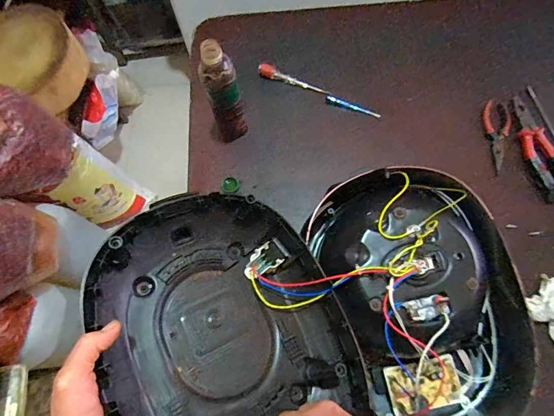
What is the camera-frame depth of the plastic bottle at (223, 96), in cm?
64.1
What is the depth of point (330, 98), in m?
0.744
